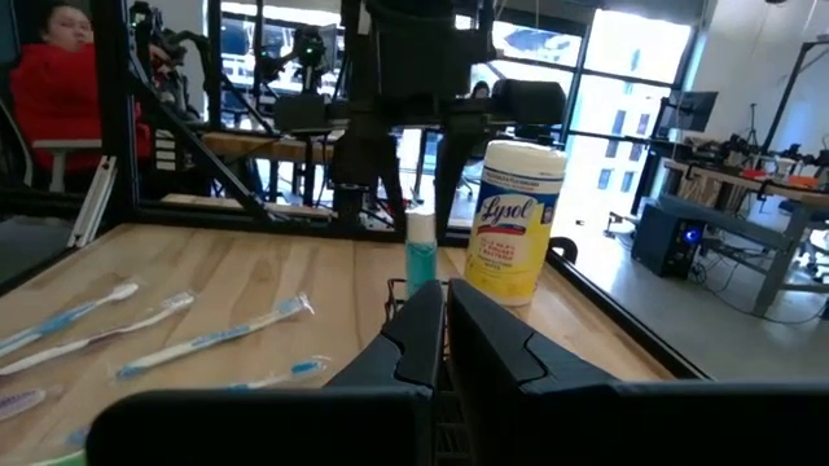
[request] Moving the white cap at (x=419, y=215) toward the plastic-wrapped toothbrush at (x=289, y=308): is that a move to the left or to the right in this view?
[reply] left
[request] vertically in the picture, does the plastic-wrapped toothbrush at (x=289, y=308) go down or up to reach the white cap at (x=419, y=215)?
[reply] up
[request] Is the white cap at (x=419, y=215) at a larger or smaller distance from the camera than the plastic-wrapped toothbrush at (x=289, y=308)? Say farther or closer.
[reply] closer
